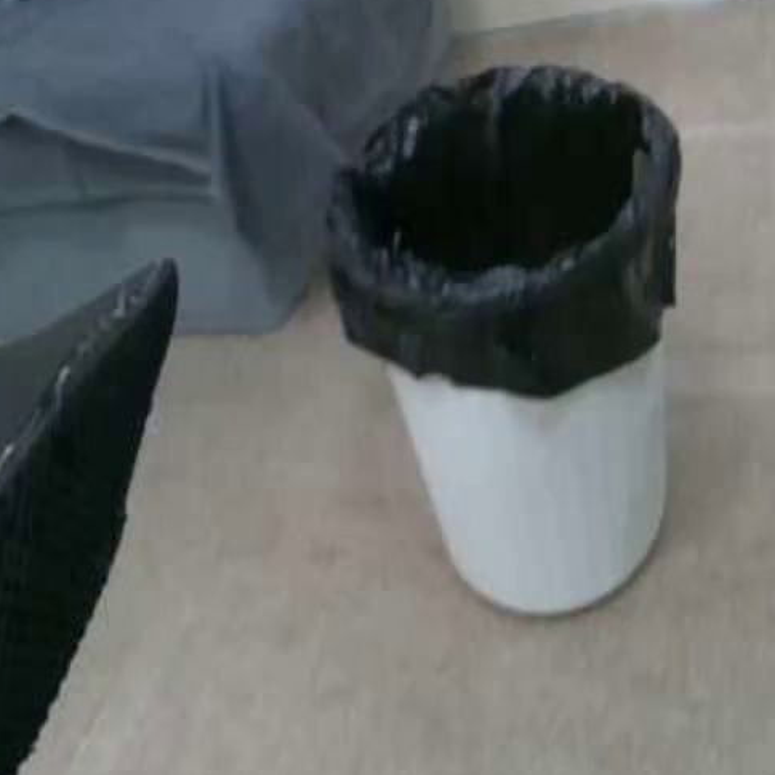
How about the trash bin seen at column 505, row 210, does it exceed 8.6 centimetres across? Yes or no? yes
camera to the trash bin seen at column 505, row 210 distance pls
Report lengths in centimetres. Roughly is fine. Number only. 69
